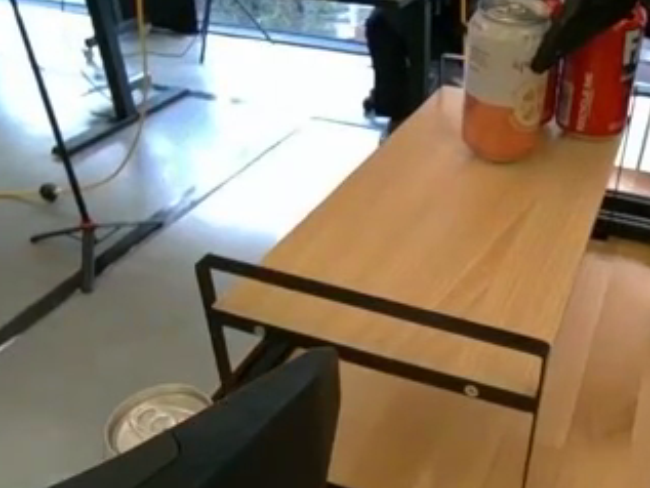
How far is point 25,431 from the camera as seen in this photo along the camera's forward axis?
167.5cm

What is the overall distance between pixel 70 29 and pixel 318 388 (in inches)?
176.96

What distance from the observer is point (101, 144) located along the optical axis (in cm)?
297.6

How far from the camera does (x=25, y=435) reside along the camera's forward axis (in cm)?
166.9

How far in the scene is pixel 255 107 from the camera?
3.232 metres

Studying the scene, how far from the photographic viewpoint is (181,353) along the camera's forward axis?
1.856 m

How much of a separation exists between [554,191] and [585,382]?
16.3cm

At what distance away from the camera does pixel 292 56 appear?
12.503 ft

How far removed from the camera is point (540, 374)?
0.317m

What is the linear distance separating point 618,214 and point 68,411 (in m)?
1.439

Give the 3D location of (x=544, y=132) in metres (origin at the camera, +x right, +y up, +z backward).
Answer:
(0.201, 0.103, -0.586)

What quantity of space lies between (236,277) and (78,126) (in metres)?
2.902

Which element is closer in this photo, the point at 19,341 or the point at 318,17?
the point at 19,341

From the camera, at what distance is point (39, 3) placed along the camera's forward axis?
450.8 cm

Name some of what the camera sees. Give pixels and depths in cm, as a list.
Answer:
- peach can [503, 78]: 50.2 cm

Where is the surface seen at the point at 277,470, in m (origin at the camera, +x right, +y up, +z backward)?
(-0.005, -0.028, -0.083)

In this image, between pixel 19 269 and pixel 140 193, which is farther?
pixel 140 193

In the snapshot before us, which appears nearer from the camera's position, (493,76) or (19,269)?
(493,76)
